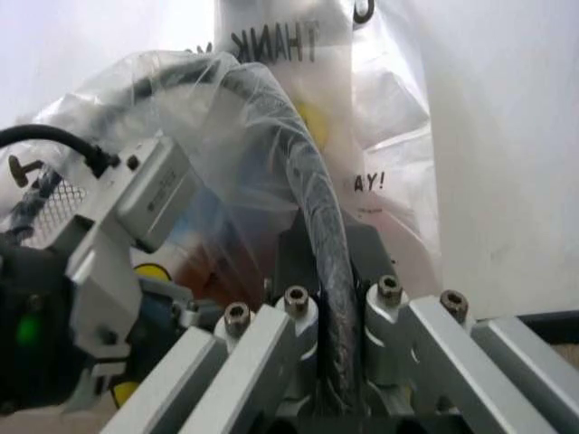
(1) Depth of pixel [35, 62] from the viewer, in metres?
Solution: 0.423 m.
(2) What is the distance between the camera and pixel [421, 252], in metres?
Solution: 0.306 m.
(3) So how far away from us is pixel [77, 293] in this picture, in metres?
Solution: 0.123 m.
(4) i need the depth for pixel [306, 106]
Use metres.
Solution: 0.348 m.
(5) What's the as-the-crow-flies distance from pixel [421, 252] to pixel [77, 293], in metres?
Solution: 0.294 m.
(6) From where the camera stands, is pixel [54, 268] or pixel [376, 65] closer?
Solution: Pixel [54, 268].
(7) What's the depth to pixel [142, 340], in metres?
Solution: 0.149 m.
